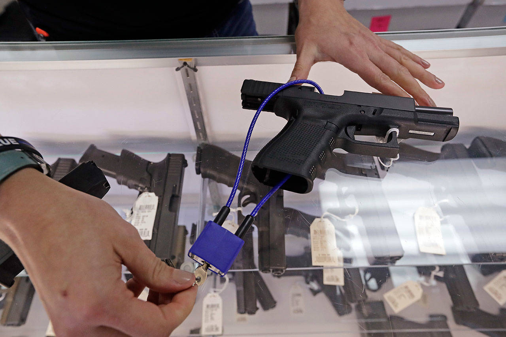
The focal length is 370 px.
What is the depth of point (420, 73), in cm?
35.5
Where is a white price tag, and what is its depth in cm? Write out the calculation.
Location: (429, 231)
Opposite edges: (422, 207), (435, 253)
Size in pixels = √((435 − 422)² + (253 − 207)²) = 48 px
Physical size ≈ 4.5 cm
Depth = focal length × physical size / size in pixels = 370 × 4.5 / 48 = 34.7 cm
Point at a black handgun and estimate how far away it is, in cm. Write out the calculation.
Location: (335, 129)
Opposite edges: (259, 152), (456, 117)
Size in pixels = √((456 − 259)² + (152 − 117)²) = 200 px
Physical size ≈ 17.5 cm
Depth = focal length × physical size / size in pixels = 370 × 17.5 / 200 = 32.4 cm
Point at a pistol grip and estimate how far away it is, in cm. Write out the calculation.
Location: (295, 154)
Opposite edges: (262, 183), (330, 128)
Size in pixels = √((330 − 262)² + (183 − 128)²) = 87 px
Physical size ≈ 7.1 cm
Depth = focal length × physical size / size in pixels = 370 × 7.1 / 87 = 30.2 cm
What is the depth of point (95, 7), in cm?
40.3
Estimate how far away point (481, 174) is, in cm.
36.8
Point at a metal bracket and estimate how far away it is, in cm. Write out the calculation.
Location: (197, 122)
Opposite edges: (186, 59), (200, 232)
Size in pixels = √((200 − 186)² + (232 − 59)²) = 174 px
Physical size ≈ 18.8 cm
Depth = focal length × physical size / size in pixels = 370 × 18.8 / 174 = 40.0 cm
